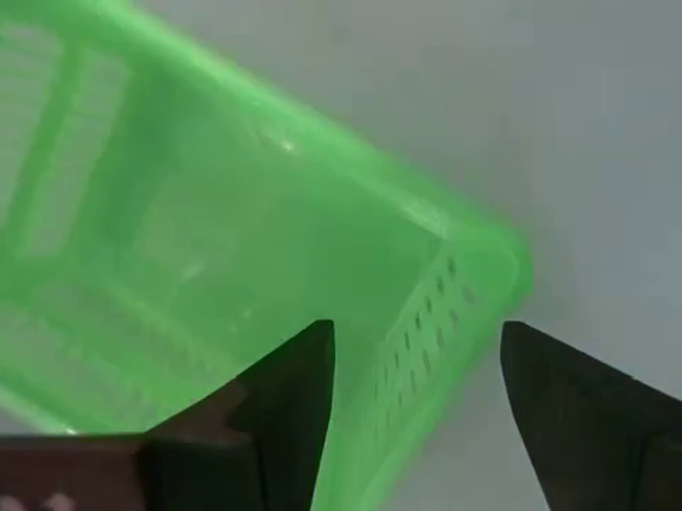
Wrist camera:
Check whether the distance from the camera to the green basket @ (203, 243) exceeds 3 inches. Return a boolean. -> true
Depth estimate for the spot at (442, 447), please. -> about 7.4 inches
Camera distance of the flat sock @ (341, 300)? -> I can't tell, because I don't see any flat sock.
